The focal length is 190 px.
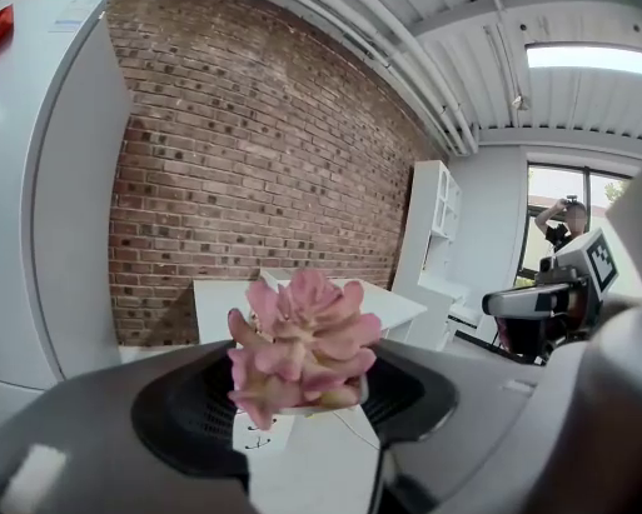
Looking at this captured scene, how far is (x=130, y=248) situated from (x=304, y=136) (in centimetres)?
108.4

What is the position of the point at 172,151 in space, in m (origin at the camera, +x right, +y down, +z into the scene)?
(-0.642, -0.460, 0.608)

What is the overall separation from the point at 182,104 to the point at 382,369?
3.583 ft

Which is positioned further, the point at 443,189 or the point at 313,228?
the point at 443,189

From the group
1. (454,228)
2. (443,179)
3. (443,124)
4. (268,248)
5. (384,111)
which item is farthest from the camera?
(454,228)

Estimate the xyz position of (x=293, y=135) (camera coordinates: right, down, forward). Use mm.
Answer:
(-146, -694, 952)

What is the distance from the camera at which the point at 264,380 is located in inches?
2.79

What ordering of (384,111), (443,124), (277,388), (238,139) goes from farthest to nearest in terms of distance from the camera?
(443,124), (384,111), (238,139), (277,388)

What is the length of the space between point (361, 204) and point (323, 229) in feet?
1.342

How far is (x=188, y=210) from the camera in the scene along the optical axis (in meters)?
0.720

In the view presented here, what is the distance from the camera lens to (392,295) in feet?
4.188

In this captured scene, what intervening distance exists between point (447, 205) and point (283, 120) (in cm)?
183.8

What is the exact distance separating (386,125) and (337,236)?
1124mm

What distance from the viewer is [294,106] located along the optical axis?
2.976 ft

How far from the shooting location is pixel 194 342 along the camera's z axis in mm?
860

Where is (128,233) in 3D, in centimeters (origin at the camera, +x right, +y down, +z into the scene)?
(-82.1, -9.5, 57.0)

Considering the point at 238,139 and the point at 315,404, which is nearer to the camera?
the point at 315,404

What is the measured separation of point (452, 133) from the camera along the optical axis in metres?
1.862

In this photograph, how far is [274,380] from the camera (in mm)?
71

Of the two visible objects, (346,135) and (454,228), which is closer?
(346,135)

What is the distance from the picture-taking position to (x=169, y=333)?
766 mm

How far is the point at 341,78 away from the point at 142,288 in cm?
179.5

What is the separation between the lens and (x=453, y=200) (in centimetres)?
207.9
